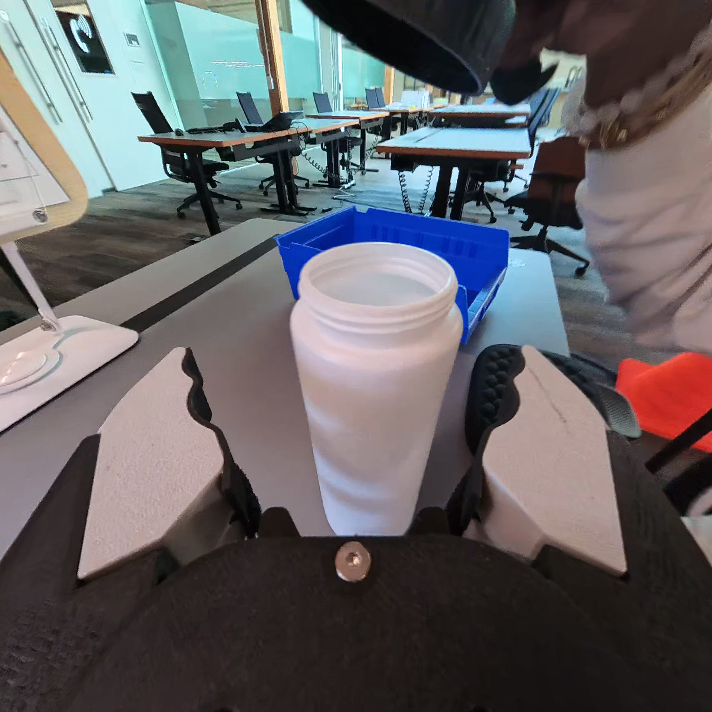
1. Say the depth of the tabletop @ (239, 346).
40.5 centimeters
2. Report the depth value at the white bottle @ (375, 385).
11.2 centimeters
3. What is the Euclidean distance between the black lid @ (408, 42) and the white bottle @ (375, 385)?
12.0 centimeters
4. In three-dimensional space, how far apart are point (57, 325) and the grey table @ (239, 385)?
28.9 centimeters
5. How far into the scene is the grey table @ (239, 385), counting from the camera?
34.8 centimeters
